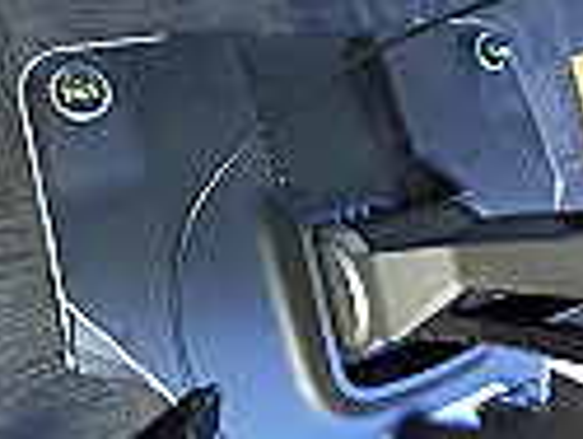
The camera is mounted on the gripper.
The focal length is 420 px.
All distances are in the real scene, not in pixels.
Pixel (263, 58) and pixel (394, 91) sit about 7 inches from each other.
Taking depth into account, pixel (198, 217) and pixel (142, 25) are 18 inches apart.
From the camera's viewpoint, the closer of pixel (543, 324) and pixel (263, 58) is pixel (543, 324).
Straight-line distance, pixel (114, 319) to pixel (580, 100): 50 inches.
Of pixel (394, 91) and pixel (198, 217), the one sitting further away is pixel (394, 91).
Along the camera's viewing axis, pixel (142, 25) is 27 inches out.
